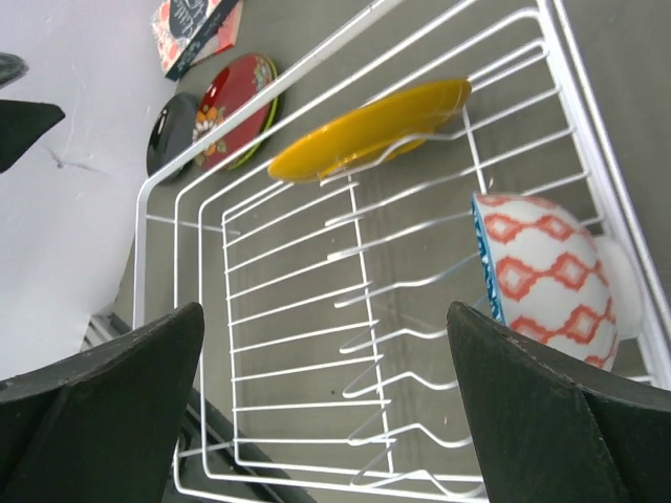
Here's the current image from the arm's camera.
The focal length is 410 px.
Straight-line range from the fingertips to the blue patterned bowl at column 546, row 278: 88 millimeters.
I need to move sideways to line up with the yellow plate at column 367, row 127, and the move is 22 millimeters right.
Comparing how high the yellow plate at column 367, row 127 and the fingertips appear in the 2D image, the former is higher.
